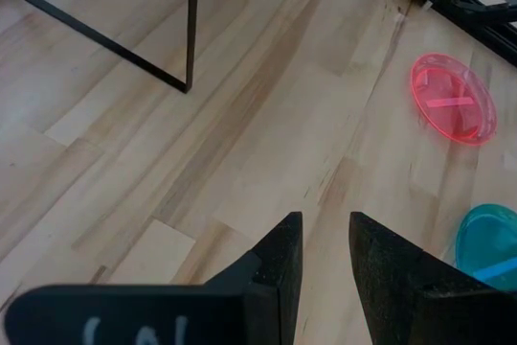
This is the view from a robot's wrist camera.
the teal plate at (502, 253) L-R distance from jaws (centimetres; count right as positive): 25
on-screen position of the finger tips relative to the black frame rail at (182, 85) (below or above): below
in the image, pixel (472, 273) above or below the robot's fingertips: below
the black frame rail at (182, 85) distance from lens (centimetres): 33
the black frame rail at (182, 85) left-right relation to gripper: left
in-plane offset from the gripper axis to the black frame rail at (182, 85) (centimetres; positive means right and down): (-14, -3)
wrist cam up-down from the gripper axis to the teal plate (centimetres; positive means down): 17
